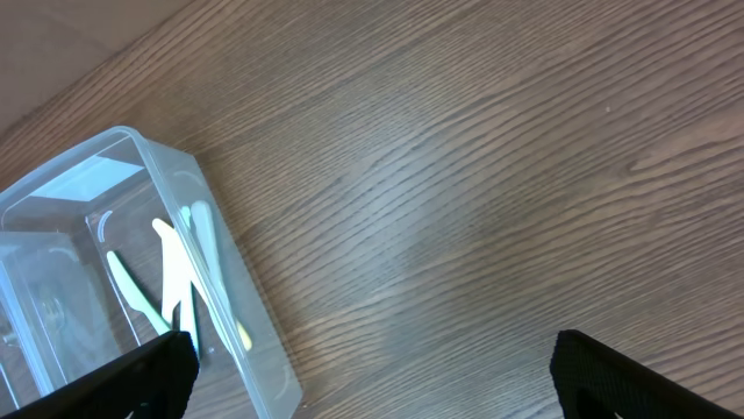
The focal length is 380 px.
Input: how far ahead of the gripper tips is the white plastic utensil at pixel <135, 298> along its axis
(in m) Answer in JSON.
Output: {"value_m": 0.270}
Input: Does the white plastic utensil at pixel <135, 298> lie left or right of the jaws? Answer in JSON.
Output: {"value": "left"}
